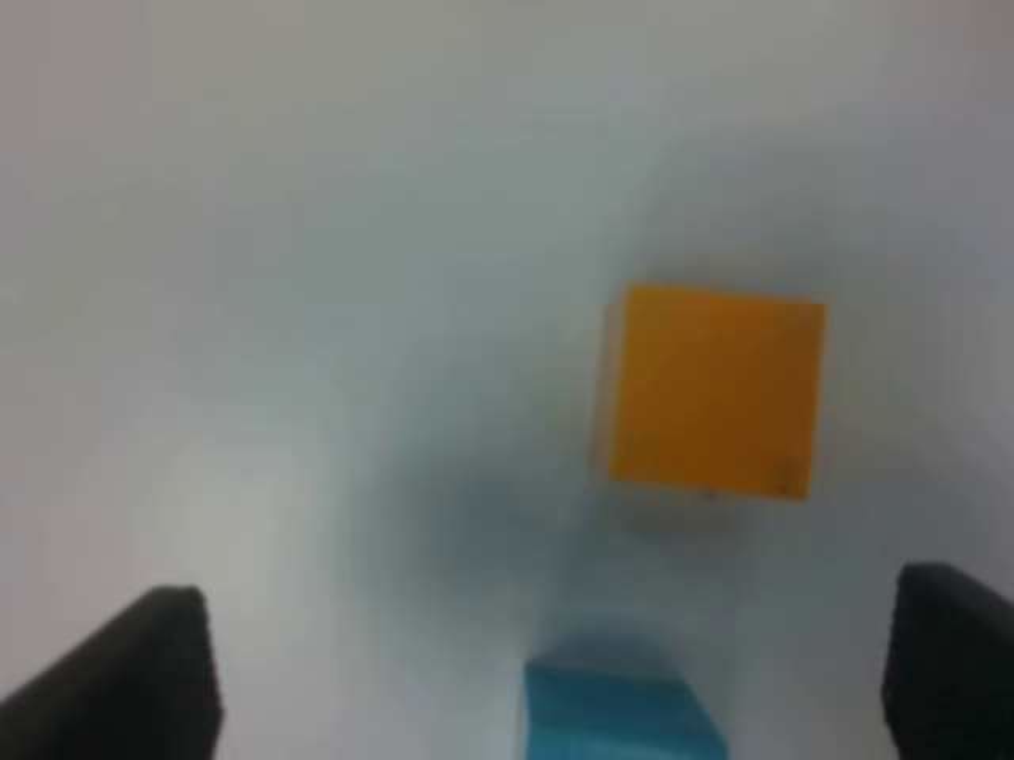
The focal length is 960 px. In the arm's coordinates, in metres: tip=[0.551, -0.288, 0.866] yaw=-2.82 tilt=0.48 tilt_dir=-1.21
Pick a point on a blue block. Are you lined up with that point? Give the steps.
Blue block: at (587, 716)
Spot straight below the gripper: (514, 548)
Gap right in the image ~ 0.014 m
Gap up in the image ~ -0.031 m
Image right, in the arm's axes = (cos(yaw), sin(yaw)) = (cos(-2.82), sin(-2.82)) = (-0.949, -0.316)
Image up, in the arm's axes = (-sin(yaw), cos(yaw)) = (0.316, -0.949)
Move = gap right * image right + gap up * image up = 0.014 * (-0.949, -0.316) + (-0.031) * (0.316, -0.949) = (-0.023, 0.025) m
New position = tip + move = (0.551, -0.288) + (-0.023, 0.025) = (0.528, -0.263) m
Length of the move = sqrt((-0.023)**2 + 0.025**2) = 0.034 m
Lined up (within 0.02 m)? 0.034 >= 0.02, so no
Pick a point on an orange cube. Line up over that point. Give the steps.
Orange cube: at (709, 380)
Spot straight below the gripper: (514, 548)
Gap right in the image ~ 0.036 m
Gap up in the image ~ 0.034 m
Image right, in the arm's axes = (cos(yaw), sin(yaw)) = (cos(-2.82), sin(-2.82)) = (-0.949, -0.316)
Image up, in the arm's axes = (-sin(yaw), cos(yaw)) = (0.316, -0.949)
Move = gap right * image right + gap up * image up = 0.036 * (-0.949, -0.316) + 0.034 * (0.316, -0.949) = (-0.023, -0.044) m
New position = tip + move = (0.551, -0.288) + (-0.023, -0.044) = (0.528, -0.332) m
Length of the move = sqrt((-0.023)**2 + (-0.044)**2) = 0.050 m
Already lined up (within 0.02 m)? 0.050 >= 0.02, so no
